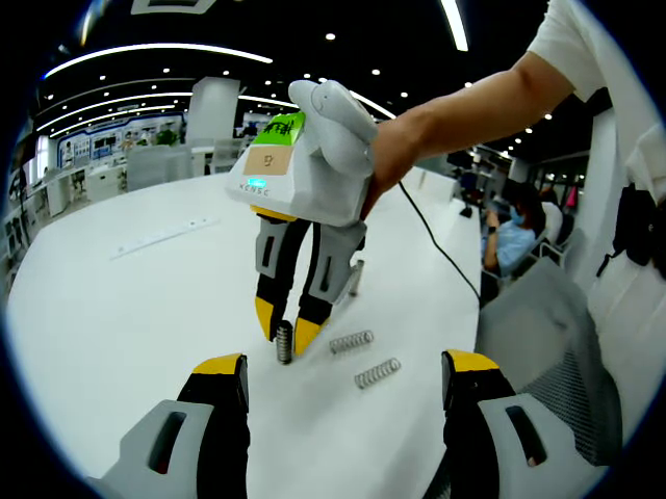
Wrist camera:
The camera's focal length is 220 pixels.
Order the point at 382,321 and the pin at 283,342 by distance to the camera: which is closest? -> the pin at 283,342
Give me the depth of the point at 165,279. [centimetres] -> 27.2 cm
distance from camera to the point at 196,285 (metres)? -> 0.282 m
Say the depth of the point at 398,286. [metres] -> 0.380 m
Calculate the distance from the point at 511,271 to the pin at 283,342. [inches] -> 44.4 in
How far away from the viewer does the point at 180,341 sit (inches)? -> 7.6 in
